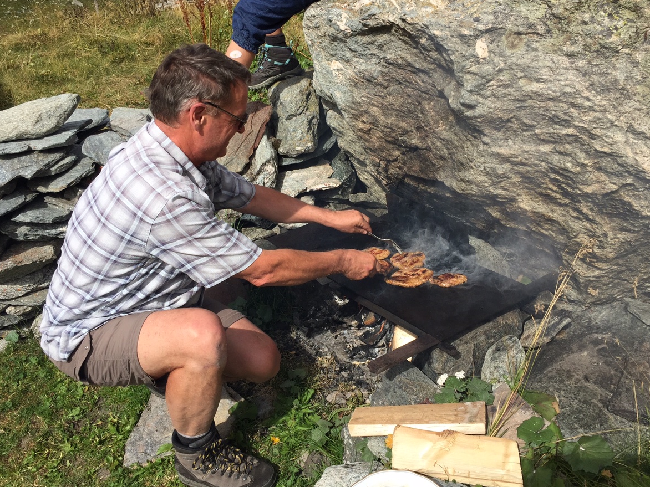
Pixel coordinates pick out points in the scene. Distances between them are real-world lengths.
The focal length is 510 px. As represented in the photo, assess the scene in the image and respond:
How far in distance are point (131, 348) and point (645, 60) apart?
9.88 ft

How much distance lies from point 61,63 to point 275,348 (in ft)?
20.1

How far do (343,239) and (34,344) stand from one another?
274cm

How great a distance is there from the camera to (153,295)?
286 centimetres

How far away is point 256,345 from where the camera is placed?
120 inches

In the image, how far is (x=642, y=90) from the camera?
8.48 ft

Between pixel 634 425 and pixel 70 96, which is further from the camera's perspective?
pixel 70 96

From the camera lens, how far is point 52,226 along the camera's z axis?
4.24 m

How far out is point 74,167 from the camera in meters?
4.35

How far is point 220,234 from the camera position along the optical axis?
2.54m

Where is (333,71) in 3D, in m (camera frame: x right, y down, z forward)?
(0.07, -1.36, 4.02)

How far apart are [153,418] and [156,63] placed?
17.2 ft

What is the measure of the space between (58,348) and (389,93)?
272cm

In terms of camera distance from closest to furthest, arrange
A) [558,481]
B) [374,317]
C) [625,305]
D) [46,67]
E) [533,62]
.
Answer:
1. [558,481]
2. [533,62]
3. [625,305]
4. [374,317]
5. [46,67]

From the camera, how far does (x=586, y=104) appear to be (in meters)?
2.72

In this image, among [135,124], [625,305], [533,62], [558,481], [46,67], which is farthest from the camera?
[46,67]

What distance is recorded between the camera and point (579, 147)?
2.87 metres

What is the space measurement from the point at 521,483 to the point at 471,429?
15.0 inches

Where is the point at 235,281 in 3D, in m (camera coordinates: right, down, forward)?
(-0.79, 0.34, 4.48)

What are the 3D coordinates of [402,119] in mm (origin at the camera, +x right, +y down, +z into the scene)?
(566, -906, 3733)

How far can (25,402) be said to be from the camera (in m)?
3.74

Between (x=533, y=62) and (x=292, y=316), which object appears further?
(x=292, y=316)

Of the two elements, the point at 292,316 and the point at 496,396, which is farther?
the point at 292,316
